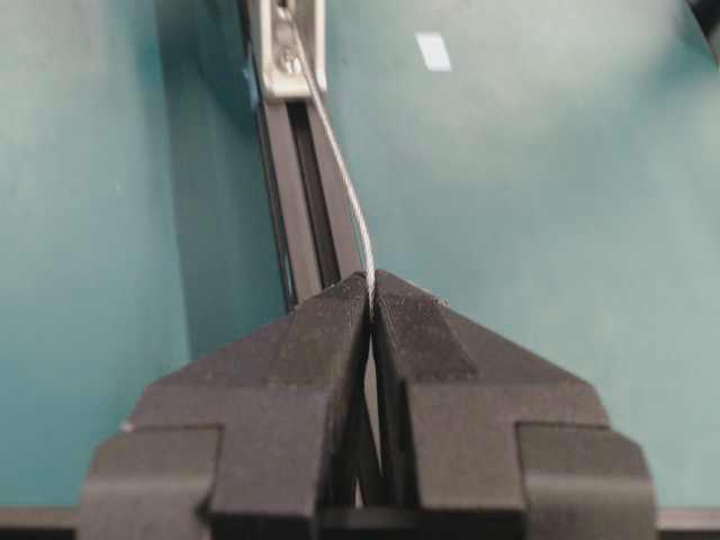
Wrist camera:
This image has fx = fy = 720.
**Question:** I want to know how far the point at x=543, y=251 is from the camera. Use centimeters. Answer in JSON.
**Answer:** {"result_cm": 25.1}

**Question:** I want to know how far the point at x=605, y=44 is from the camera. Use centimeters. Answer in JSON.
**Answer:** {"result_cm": 31.0}

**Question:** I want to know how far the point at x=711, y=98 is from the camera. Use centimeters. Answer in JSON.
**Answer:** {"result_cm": 30.5}

